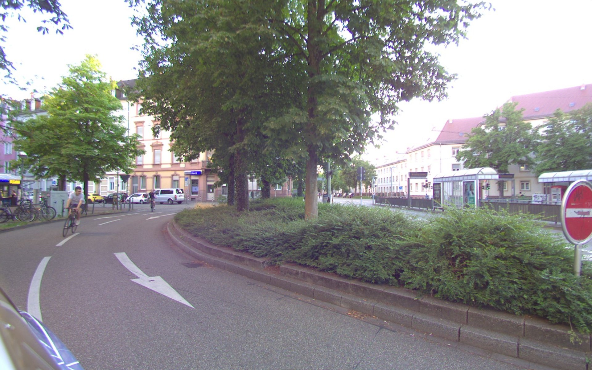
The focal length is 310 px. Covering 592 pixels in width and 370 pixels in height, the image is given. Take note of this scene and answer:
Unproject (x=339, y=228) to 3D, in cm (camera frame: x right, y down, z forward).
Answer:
(80, 71, 510)

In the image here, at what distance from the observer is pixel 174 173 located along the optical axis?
44186 millimetres

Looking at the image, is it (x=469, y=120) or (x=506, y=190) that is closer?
(x=506, y=190)

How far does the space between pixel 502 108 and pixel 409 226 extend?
2126 inches

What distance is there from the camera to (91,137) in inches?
968

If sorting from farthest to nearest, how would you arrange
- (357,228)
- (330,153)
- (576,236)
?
(330,153)
(357,228)
(576,236)

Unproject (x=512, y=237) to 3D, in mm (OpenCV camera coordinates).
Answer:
(2701, 638, 3764)

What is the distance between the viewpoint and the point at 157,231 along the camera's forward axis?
1266 centimetres

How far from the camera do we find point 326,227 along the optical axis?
5224mm

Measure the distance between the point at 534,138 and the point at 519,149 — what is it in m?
4.83

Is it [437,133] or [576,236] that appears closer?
[576,236]

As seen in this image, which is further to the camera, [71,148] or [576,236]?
[71,148]

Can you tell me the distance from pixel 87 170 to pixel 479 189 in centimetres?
2543

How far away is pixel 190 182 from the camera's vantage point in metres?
43.2

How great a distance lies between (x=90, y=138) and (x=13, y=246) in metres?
14.3

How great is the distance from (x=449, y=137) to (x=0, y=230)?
59.9 metres

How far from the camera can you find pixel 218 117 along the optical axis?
10070 millimetres

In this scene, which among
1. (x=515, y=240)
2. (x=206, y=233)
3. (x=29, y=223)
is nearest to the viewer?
(x=515, y=240)

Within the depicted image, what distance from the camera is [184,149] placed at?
1818cm

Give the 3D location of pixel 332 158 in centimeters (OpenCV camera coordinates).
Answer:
(105, -63, 782)

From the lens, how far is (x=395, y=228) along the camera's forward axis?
500 cm

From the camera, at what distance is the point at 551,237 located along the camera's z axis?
11.2 ft

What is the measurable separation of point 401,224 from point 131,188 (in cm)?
4935
